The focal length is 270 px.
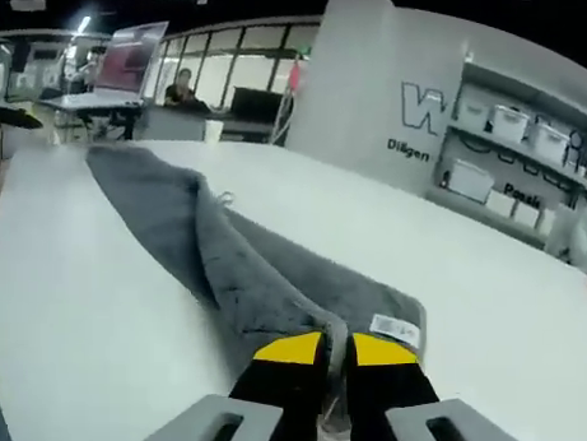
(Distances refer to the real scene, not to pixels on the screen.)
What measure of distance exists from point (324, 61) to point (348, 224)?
2.763m

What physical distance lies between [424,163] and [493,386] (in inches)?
101.74

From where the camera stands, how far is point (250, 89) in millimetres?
3585

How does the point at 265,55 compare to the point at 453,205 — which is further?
the point at 265,55

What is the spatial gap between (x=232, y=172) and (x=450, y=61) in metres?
2.619

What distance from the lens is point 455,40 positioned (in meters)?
1.918

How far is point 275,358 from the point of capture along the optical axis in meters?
0.088

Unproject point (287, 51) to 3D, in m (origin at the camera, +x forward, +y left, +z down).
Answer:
(3.483, 0.163, -2.518)

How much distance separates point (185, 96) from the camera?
289.1 centimetres

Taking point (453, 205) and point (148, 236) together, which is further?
point (453, 205)

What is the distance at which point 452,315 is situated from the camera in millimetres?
271

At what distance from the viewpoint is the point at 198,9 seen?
3.781 m

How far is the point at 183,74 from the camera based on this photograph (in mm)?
2910

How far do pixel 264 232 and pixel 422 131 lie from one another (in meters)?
2.533

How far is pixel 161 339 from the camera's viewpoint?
170mm

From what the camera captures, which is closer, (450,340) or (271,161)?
(450,340)

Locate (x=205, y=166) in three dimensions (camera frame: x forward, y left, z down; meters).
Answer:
(0.638, 0.221, -0.132)
